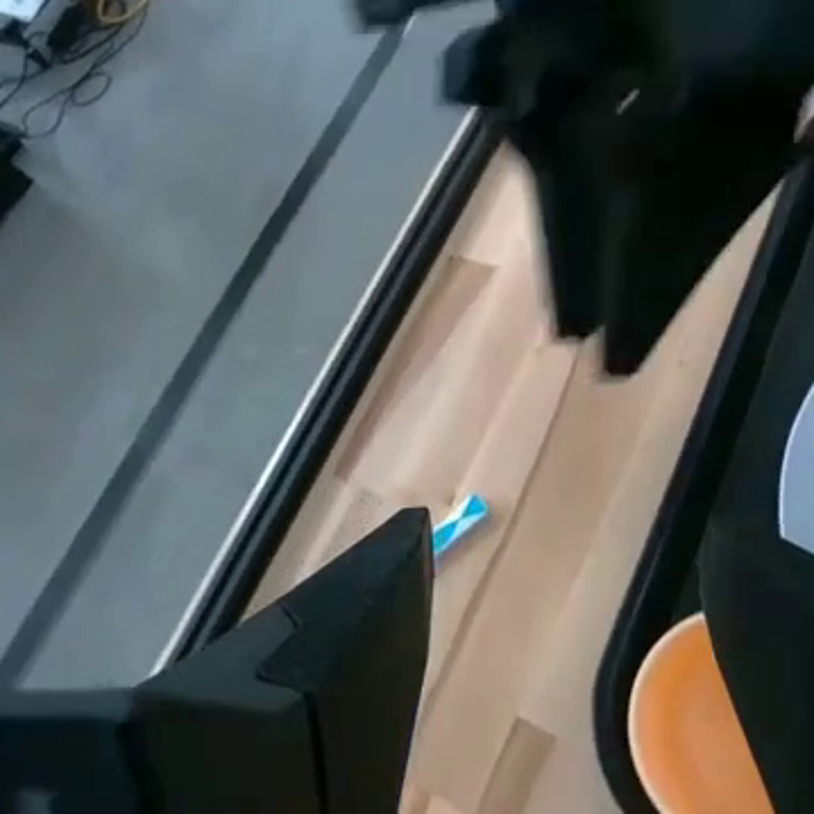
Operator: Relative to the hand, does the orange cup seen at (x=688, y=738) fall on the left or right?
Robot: right
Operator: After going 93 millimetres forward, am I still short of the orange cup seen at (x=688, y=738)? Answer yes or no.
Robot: yes
